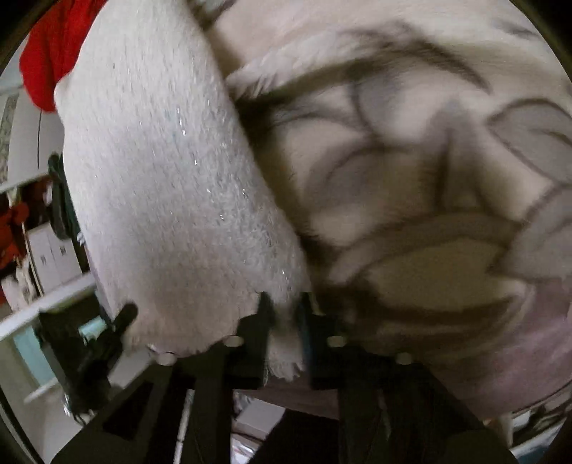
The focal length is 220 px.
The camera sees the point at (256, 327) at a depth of 8.7 centimetres.
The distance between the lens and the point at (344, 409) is 4.8 centimetres.
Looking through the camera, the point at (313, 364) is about 6.9 centimetres away.
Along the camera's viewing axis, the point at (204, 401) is 4.7 centimetres out.
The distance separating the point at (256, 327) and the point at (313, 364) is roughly 3.0 centimetres.
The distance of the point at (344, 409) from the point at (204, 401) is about 4.0 centimetres.
